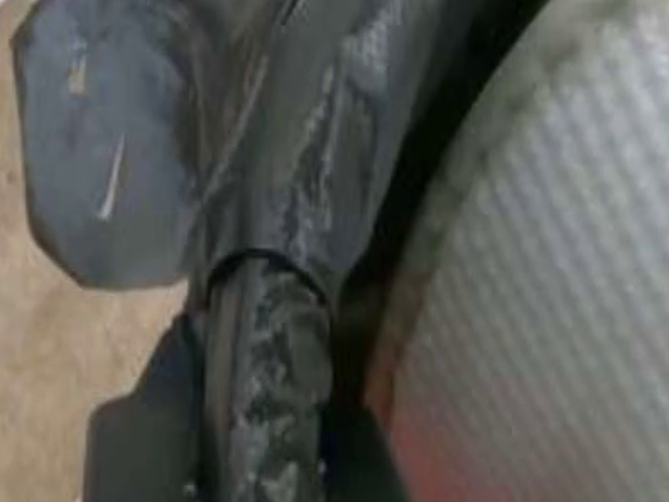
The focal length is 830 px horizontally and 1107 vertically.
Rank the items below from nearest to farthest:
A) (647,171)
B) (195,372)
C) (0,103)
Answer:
(195,372) < (647,171) < (0,103)

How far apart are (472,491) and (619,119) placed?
56 millimetres

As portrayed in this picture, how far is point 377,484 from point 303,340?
1.8cm

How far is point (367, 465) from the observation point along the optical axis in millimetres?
115

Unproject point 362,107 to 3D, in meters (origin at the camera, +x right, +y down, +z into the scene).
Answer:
(0.003, -0.014, 0.117)

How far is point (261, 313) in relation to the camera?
4.23 inches

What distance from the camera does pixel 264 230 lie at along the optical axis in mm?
110

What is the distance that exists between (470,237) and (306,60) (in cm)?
4.9

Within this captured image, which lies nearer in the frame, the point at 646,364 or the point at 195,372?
the point at 195,372

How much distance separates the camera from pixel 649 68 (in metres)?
0.143

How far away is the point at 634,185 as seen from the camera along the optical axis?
14.6 cm

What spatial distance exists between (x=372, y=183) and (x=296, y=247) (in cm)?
1.4

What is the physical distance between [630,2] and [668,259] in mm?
31

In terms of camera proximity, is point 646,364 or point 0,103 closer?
point 646,364

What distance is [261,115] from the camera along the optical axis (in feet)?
0.383

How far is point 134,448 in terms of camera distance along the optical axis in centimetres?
11.1

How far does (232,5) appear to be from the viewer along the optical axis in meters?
0.133

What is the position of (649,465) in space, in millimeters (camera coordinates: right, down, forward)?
(53, 28, 155)

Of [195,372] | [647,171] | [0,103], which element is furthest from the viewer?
[0,103]

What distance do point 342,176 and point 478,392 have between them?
0.060 meters

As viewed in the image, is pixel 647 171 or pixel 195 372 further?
pixel 647 171

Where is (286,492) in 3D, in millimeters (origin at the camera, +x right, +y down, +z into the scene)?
(-6, 22, 101)

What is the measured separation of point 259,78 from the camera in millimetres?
119
